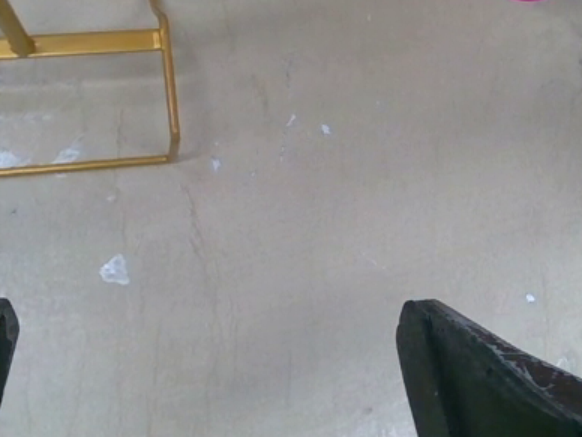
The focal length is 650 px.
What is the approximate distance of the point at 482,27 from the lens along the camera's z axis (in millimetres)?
431

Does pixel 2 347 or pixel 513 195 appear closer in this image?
pixel 2 347

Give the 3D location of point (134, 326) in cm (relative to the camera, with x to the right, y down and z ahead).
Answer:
(-8.9, 6.1, 36.0)

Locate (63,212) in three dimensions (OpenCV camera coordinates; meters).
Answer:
(-0.130, -0.003, 0.361)

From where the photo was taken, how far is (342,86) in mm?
405

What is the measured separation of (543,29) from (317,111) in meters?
0.170

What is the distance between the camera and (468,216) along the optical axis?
410 mm

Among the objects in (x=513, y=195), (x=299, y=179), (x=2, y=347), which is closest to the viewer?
(x=2, y=347)

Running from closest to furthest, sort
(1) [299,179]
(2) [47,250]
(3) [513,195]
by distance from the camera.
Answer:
1. (2) [47,250]
2. (1) [299,179]
3. (3) [513,195]

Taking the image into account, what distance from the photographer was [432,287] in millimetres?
399

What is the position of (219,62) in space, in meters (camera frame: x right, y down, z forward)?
(-0.044, -0.096, 0.392)

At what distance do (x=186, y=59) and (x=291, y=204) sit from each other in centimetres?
10.9

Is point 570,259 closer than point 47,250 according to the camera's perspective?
No

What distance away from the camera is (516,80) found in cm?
43.0

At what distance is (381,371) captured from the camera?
38.5cm

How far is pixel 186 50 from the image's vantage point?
0.388m

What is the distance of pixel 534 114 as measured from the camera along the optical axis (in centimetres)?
42.9

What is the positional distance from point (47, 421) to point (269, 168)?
0.619ft

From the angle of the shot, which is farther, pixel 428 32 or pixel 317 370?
pixel 428 32

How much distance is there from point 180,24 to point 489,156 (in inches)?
8.34

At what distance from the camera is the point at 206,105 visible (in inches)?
15.20

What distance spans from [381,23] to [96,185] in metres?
0.207

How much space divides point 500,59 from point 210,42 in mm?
191
